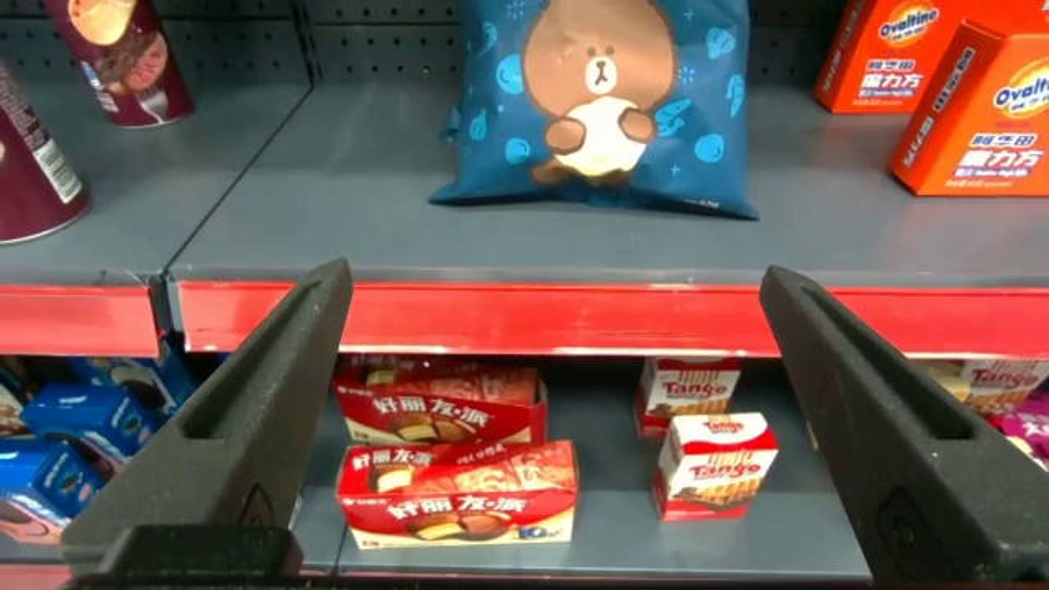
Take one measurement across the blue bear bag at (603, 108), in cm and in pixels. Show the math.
Real span ≈ 17.7 cm
Endpoints: (456, 108), (744, 108)
Span in pixels = 744 - 456 = 288 px
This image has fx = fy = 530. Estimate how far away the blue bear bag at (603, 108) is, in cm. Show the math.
Distance = focal length * real span / span in pixels = 530 * 17.7 / 288 = 32.6 cm
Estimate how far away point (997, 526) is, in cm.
6.3
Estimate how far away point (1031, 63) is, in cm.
30.4
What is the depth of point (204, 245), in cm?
31.8
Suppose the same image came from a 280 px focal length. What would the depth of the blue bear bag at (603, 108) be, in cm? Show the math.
Distance = focal length * real span / span in pixels = 280 * 17.7 / 288 = 17.2 cm
